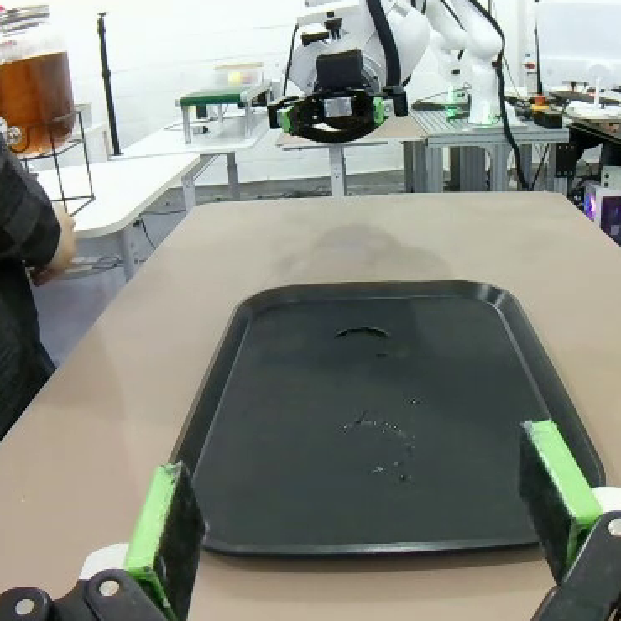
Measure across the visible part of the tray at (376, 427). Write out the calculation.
Real span: about 26.9 cm
Edge pixels: (184, 423), (579, 415)
Apparent span = sqrt((579 - 184)^2 + (423 - 415)^2) = 395 px
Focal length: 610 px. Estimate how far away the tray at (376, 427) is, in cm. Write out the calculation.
Depth = focal length * real span / apparent span = 610 * 26.9 / 395 = 41.5 cm
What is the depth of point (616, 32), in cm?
210.4
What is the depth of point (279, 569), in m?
0.30
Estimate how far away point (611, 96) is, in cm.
247.2
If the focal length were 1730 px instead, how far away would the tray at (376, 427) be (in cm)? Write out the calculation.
Depth = focal length * real span / apparent span = 1730 * 26.9 / 395 = 117.8 cm
